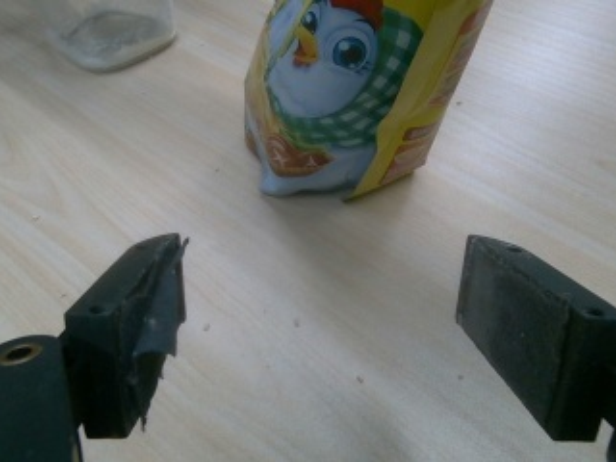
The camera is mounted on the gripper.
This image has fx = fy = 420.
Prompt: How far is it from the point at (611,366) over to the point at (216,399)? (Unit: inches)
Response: 4.4

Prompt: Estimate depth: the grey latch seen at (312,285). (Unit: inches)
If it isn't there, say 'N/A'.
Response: N/A

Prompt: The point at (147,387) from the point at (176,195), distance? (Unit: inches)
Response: 5.1

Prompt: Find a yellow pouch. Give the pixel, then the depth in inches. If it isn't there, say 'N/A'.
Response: (357,95), 5.3 inches

